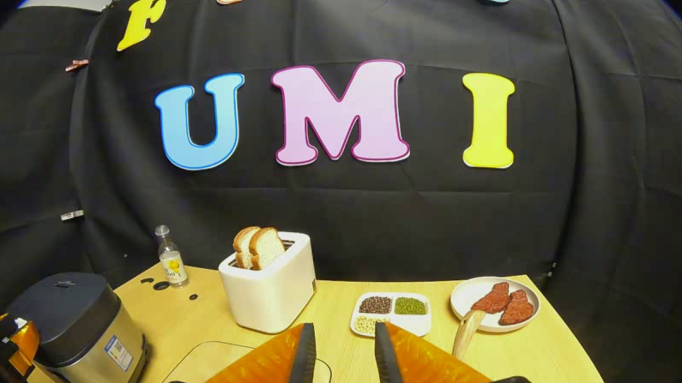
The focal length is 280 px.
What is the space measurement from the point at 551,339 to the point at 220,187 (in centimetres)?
90.7

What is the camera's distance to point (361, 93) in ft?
2.19

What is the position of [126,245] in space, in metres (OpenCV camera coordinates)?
(-0.790, 0.213, 0.759)

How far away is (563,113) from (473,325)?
80.3 centimetres

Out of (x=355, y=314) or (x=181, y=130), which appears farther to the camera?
(x=181, y=130)

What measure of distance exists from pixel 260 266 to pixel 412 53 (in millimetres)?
691

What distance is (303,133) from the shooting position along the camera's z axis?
699 mm

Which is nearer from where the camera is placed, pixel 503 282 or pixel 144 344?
pixel 144 344

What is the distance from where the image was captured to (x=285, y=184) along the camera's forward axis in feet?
2.39

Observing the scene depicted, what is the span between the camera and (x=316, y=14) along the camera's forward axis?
0.63m

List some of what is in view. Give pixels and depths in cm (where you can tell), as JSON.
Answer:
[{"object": "small bottle", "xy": [169, 256], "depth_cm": 58.5}, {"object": "glass container", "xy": [205, 361]}, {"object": "cooker", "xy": [85, 334]}, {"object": "white toaster", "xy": [268, 287], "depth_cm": 43.9}]

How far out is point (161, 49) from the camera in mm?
659

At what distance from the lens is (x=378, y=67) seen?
2.135 ft

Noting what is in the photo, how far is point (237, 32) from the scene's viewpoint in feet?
2.15

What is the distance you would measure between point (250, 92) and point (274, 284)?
571mm

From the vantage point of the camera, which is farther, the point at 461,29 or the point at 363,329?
the point at 461,29

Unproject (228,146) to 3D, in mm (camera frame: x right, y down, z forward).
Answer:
(-317, -145, 721)

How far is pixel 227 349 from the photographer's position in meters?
0.39
